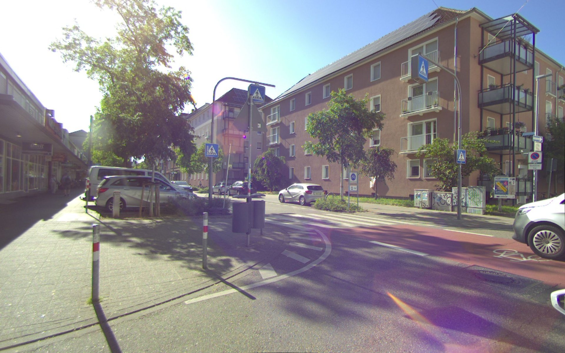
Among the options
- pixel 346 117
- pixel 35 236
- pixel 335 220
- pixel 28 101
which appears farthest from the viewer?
pixel 28 101

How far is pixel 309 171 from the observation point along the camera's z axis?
109ft

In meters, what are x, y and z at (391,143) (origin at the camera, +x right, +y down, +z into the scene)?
(8.78, -2.78, 23.78)

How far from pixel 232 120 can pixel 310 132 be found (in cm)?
1216

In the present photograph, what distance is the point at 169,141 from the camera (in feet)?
37.2

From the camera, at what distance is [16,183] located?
18.5 metres

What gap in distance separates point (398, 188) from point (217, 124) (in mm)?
36305

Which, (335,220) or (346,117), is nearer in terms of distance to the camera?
(335,220)

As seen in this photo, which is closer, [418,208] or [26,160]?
[418,208]

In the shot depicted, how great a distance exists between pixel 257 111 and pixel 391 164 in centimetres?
1714

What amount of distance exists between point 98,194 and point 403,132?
2065 cm

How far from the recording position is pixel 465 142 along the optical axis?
16121 millimetres

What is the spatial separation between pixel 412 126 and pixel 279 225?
18.0m

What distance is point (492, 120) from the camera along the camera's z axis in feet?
68.4

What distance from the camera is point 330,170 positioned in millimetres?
30138

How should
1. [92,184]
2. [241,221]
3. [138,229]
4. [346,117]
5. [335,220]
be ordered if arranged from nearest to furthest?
[241,221], [138,229], [335,220], [92,184], [346,117]

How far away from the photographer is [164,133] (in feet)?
34.1

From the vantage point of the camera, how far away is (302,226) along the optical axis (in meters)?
9.03

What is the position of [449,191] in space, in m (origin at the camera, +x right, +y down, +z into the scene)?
(9.20, 0.70, 16.13)

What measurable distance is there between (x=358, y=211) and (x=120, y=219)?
10.7 m

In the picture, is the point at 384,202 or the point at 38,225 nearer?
the point at 38,225

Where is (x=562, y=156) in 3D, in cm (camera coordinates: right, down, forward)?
(2058, -154, 2150)

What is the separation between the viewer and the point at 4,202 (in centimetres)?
1318
